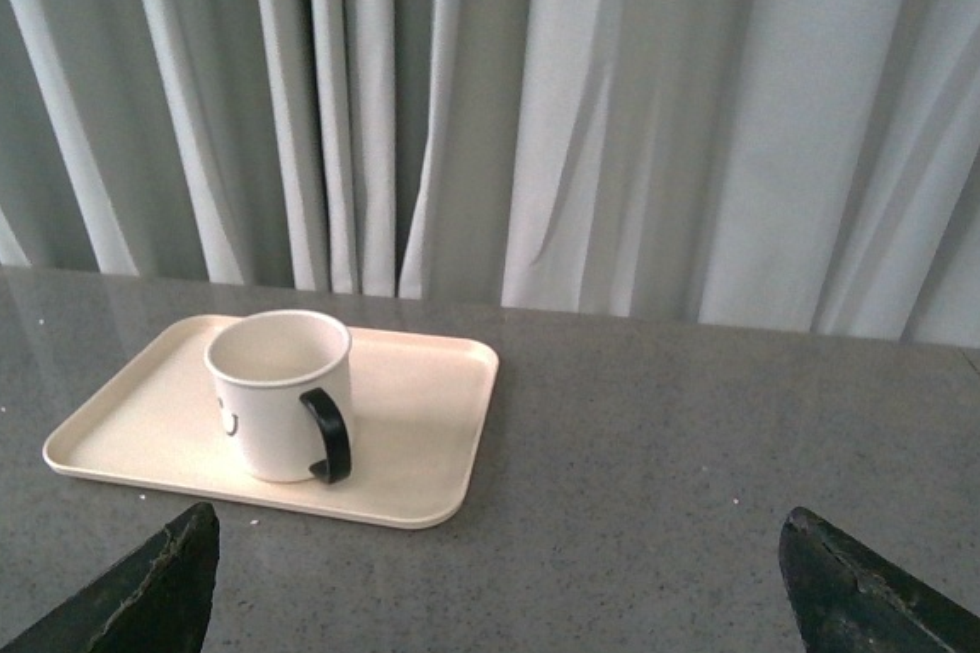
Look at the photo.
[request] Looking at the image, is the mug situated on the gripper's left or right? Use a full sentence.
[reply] With the gripper as reference, the mug sits to the left.
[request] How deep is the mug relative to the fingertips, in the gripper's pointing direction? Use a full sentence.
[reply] Measured along the approach axis, the fingertips are short of the mug by 13.4 inches.
